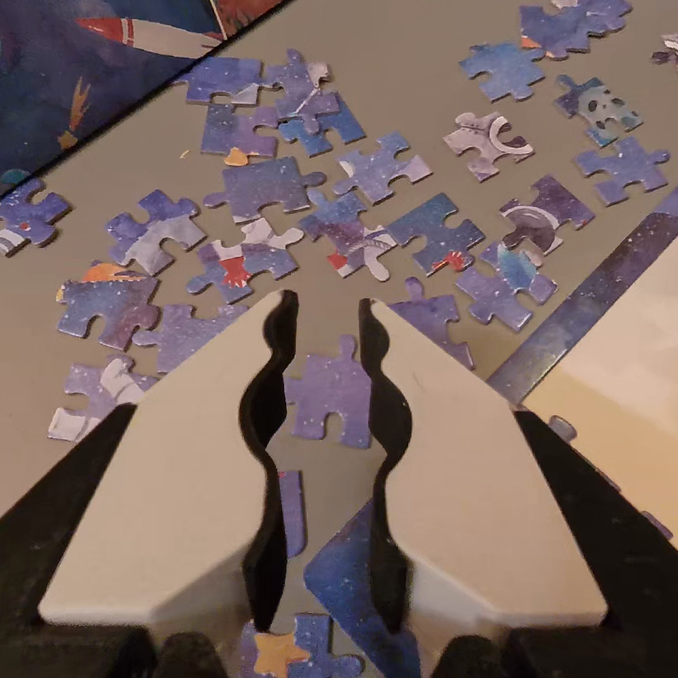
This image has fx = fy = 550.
Query: From the camera, how far is point column 582, row 629?
Result: Looks like 6.2 cm.
Query: What's the distance from my viewpoint to point column 50, row 619?
Result: 6.2 cm, roughly.
Query: Tell me how far into the scene point column 120, row 429 sits, measured from the camera.
Result: Its depth is about 9.0 cm.
Query: What's the camera's distance to point column 71, row 210?
Result: Roughly 22.0 cm.
Query: What depth would a depth sensor at the camera report for point column 90, row 294?
Result: About 20.5 cm.
Query: What depth would a depth sensor at the camera report for point column 620, row 264?
Result: It's about 21.9 cm away.
Query: How far back from the lens is point column 499, row 592?
Result: It's 6.5 cm away.
